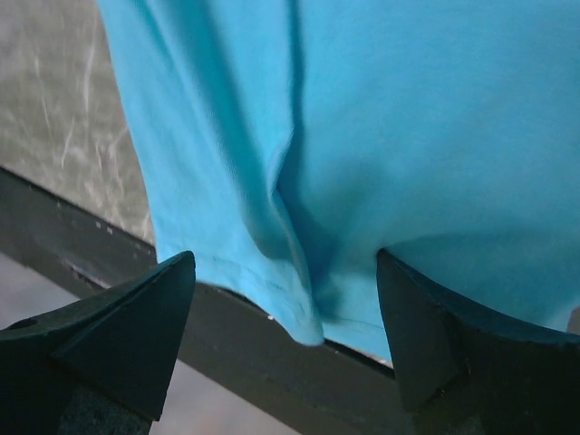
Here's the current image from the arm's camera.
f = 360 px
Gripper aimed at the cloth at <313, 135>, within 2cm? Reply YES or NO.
NO.

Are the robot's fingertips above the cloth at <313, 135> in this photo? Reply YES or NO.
NO.

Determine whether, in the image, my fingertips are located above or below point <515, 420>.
Above.

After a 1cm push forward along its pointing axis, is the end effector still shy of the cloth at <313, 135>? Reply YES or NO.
YES.

